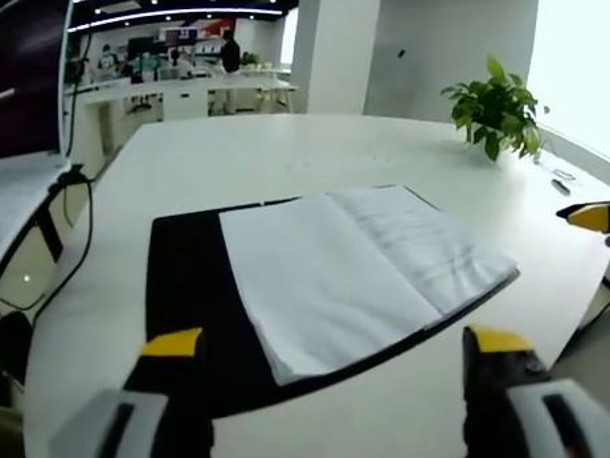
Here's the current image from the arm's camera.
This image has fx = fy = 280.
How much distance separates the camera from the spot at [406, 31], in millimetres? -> 2756
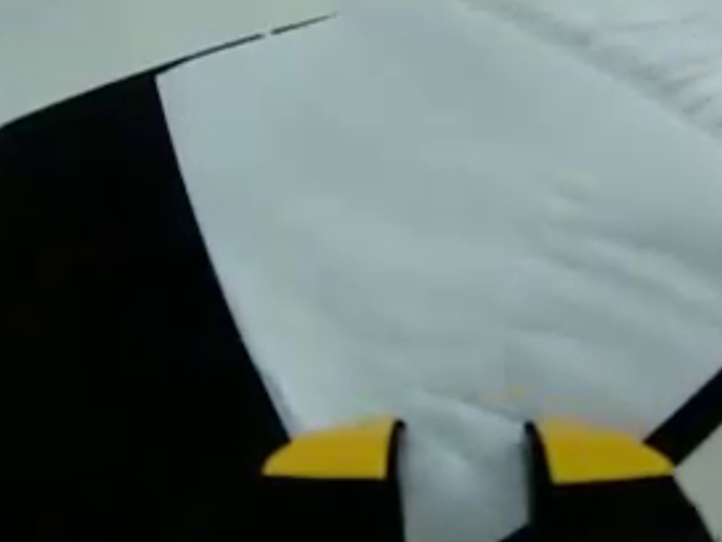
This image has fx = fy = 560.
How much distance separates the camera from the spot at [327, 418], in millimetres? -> 137
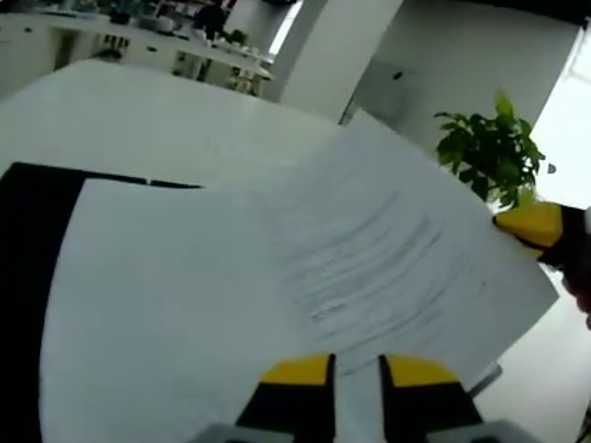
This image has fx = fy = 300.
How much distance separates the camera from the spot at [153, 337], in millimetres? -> 165
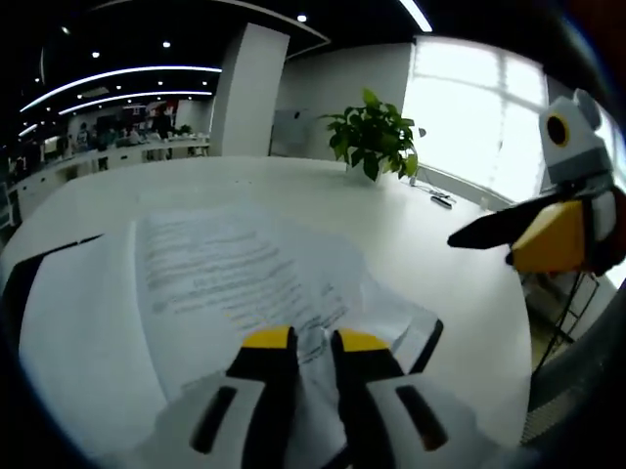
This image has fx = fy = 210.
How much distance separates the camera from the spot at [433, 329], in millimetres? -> 141
